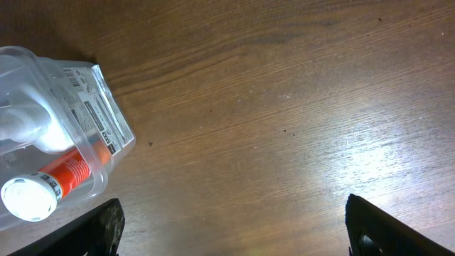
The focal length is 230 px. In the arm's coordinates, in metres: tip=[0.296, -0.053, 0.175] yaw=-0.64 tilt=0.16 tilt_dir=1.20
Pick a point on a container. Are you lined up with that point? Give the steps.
Container: at (62, 117)
Where the gripper would land: (233, 114)
Gap right in the picture ≈ -0.132 m
Gap up in the picture ≈ 0.018 m
Picture right, in the arm's axes = (cos(yaw), sin(yaw)) = (cos(-0.64), sin(-0.64)) = (0.802, -0.597)
Picture up, in the arm's axes = (-sin(yaw), cos(yaw)) = (0.597, 0.802)
Move = gap right × picture right + gap up × picture up = -0.132 × (0.802, -0.597) + 0.018 × (0.597, 0.802) = (-0.095, 0.093) m
New position = tip + move = (0.296, -0.053) + (-0.095, 0.093) = (0.201, 0.040) m
Distance to move = √((-0.095)² + 0.093²) = 0.133 m
Lined up (within 0.02 m)? 0.133 ≥ 0.02, so no
